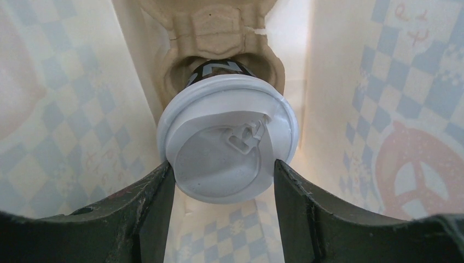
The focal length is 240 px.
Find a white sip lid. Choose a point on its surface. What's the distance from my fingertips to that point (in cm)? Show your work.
Where the fingertips would meet: at (225, 165), depth ≈ 14.9 cm
White sip lid: at (227, 125), depth ≈ 13.0 cm
Forward = object depth − fingertip depth = 13.0 − 14.9 = -1.9 cm
Right of the fingertips ≈ 0.2 cm
Down from the fingertips ≈ -2.4 cm
Distance = √(forward² + right² + down²) = √((-1.9)² + 0.2² + (-2.4)²) = 3.1 cm
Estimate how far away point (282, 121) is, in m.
0.139
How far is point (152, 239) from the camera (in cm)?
9.4
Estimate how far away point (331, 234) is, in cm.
6.3
